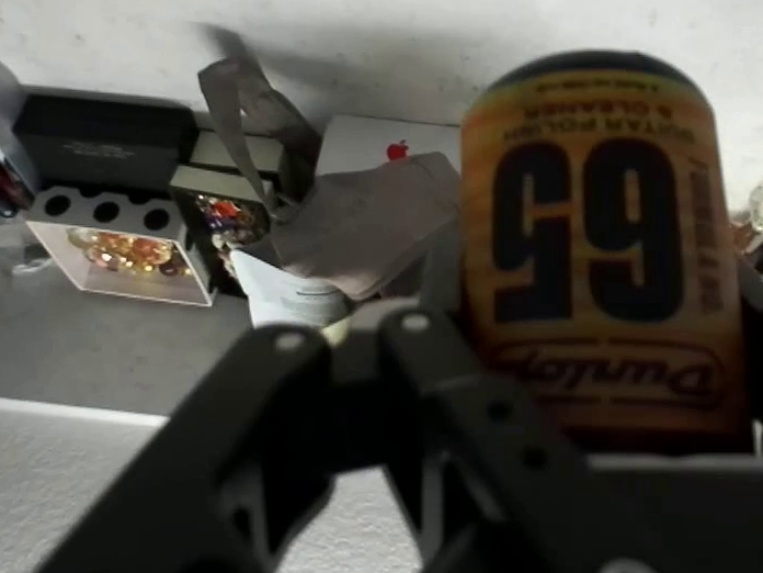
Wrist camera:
Operator: If you measured the bottle located at (602, 222) with a tape, what would you get along its longest side, in centimeters? Use a full sentence.
Robot: Along its longest axis, the bottle located at (602, 222) measures 6.7 centimeters.
Operator: How wide is the bottle located at (602, 222), for grasping purposes, in centimeters? Use a full sentence.
Robot: A grasp on the bottle located at (602, 222) requires a jaw opening of about 4.6 centimeters.
